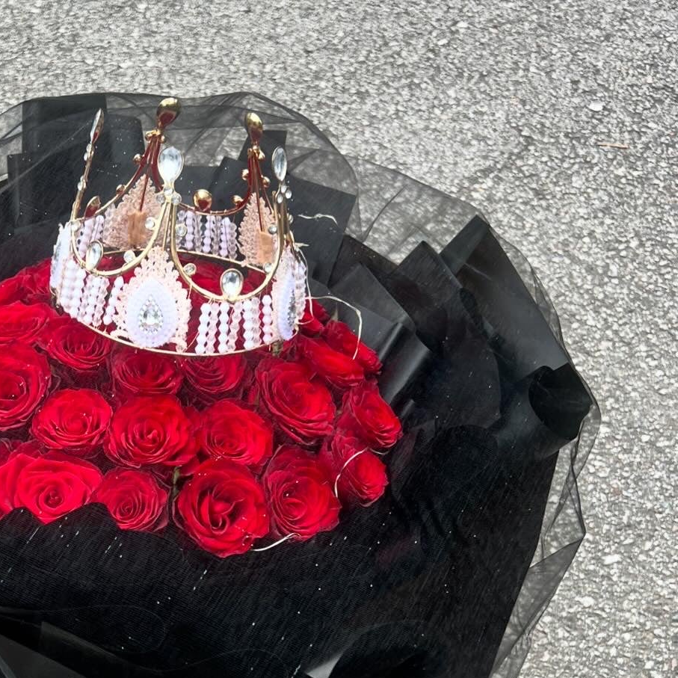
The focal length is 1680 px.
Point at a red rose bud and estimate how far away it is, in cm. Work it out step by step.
Position in the image: (223, 508)
Opposite edges: (197, 469), (249, 549)
Span in pixels = √((249 - 197)² + (549 - 469)²) = 95 px
Real span ≈ 5.4 cm
Distance = focal length · real span / span in pixels = 1680 · 5.4 / 95 = 95.5 cm
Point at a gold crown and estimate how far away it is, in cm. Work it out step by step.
Position in the image: (169, 252)
Opposite edges: (57, 239), (306, 269)
Span in pixels = √((306 - 57)² + (269 - 239)²) = 251 px
Real span ≈ 14.9 cm
Distance = focal length · real span / span in pixels = 1680 · 14.9 / 251 = 99.7 cm
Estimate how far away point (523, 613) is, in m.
1.01
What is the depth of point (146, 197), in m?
1.05
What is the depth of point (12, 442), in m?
0.99
